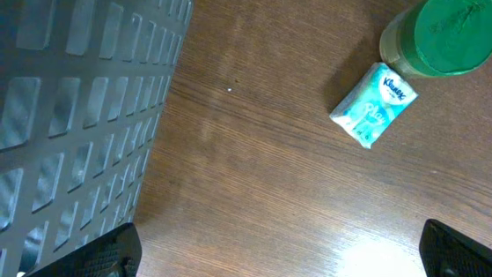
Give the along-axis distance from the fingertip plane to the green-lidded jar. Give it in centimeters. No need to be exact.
16 centimetres

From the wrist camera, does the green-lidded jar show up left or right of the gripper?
right

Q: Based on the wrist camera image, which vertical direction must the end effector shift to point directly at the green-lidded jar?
up

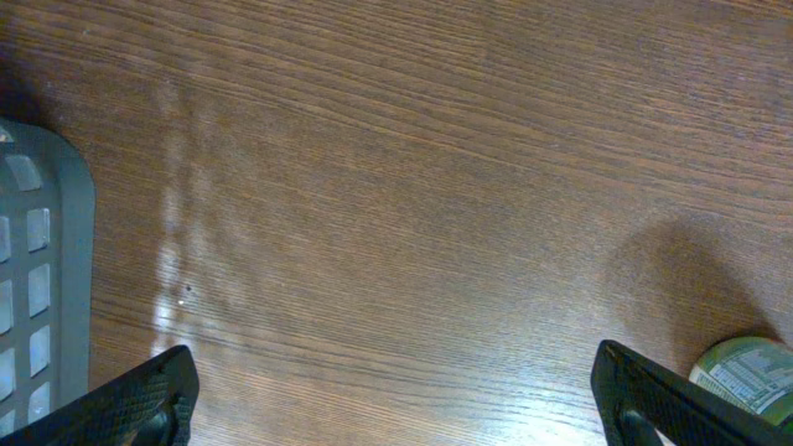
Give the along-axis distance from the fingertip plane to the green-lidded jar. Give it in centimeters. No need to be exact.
10 centimetres

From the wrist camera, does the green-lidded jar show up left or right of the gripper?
right

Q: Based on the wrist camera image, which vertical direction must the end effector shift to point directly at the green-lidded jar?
down

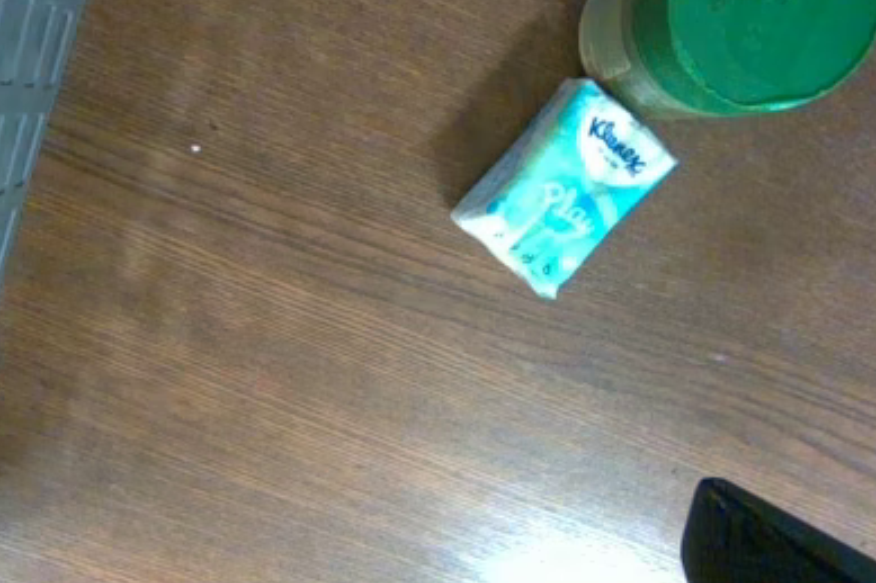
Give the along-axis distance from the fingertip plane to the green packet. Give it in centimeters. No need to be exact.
20 centimetres

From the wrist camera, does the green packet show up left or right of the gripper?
right

